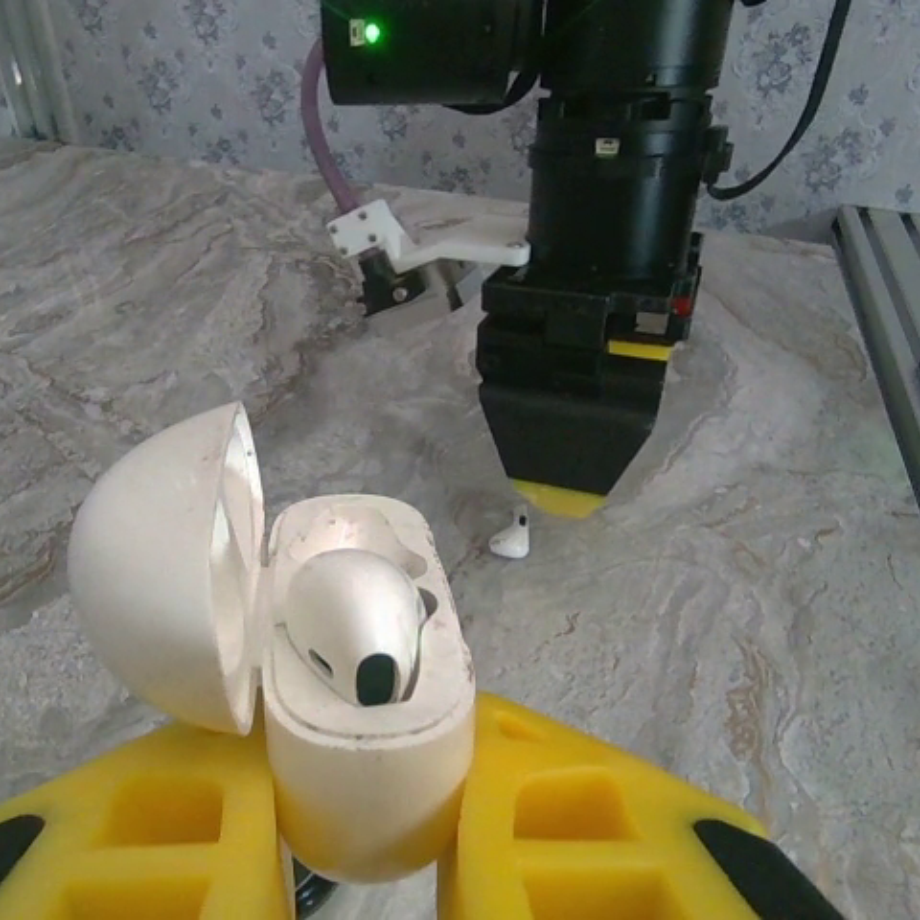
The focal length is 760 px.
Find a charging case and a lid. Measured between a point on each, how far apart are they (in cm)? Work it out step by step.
Charging case: at (177, 575), depth ≈ 6.2 cm
Lid: at (167, 531), depth ≈ 6.4 cm
Gap across the image ≈ 0.4 cm
Depth gap = 6.4 - 6.2 = 0.2 cm
Distance = sqrt(gap across the image^2 + depth gap^2) = sqrt(0.4^2 + 0.2^2) = 0.4 cm
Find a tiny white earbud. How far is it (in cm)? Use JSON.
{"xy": [508, 545], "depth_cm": 31.6}
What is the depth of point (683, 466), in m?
0.363
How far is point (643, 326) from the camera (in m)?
0.239
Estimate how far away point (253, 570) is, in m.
0.075
